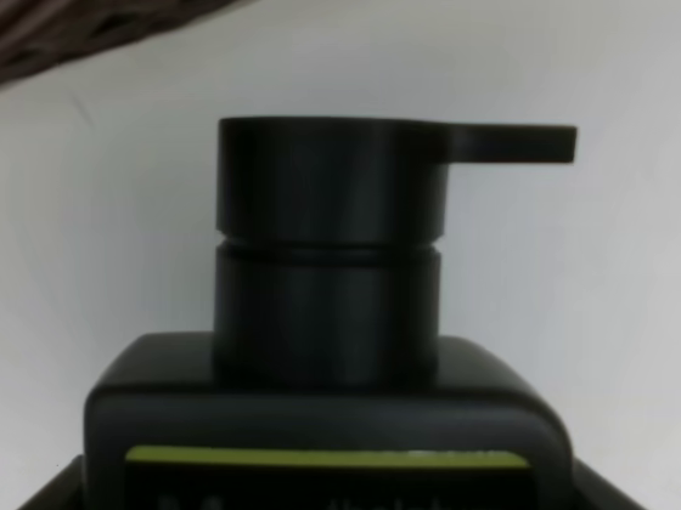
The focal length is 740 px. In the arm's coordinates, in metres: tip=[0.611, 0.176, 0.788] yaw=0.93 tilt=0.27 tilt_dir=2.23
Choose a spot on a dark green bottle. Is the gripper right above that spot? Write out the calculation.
Dark green bottle: pixel (320, 440)
Going straight down, the gripper lands at: (318, 476)
Error right in the image ≈ -0.003 m
Error up in the image ≈ 0.016 m
Image right, in the arm's axes = (cos(yaw), sin(yaw)) = (cos(0.93), sin(0.93)) = (0.598, 0.802)
Image up, in the arm's axes = (-sin(yaw), cos(yaw)) = (-0.802, 0.598)
Move = error right · image right + error up · image up = -0.003 · (0.598, 0.802) + 0.016 · (-0.802, 0.598) = (-0.015, 0.007) m
Goal = tip + move = (0.611, 0.176) + (-0.015, 0.007) = (0.596, 0.183) m
Distance to move = √((-0.015)² + 0.007²) = 0.017 m
Lined up (within 0.02 m)? 0.017 < 0.02, so yes
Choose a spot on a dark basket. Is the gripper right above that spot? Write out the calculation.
Dark basket: pixel (12, 47)
Going straight down, the gripper lands at: (318, 476)
Error right in the image ≈ -0.058 m
Error up in the image ≈ 0.076 m
Image right, in the arm's axes = (cos(yaw), sin(yaw)) = (cos(0.93), sin(0.93)) = (0.598, 0.802)
Image up, in the arm's axes = (-sin(yaw), cos(yaw)) = (-0.802, 0.598)
Move = error right · image right + error up · image up = -0.058 · (0.598, 0.802) + 0.076 · (-0.802, 0.598) = (-0.096, -0.001) m
Goal = tip + move = (0.611, 0.176) + (-0.096, -0.001) = (0.515, 0.175) m
Distance to move = √((-0.096)² + (-0.001)²) = 0.096 m
Lined up (within 0.02 m)? 0.096 ≥ 0.02, so no
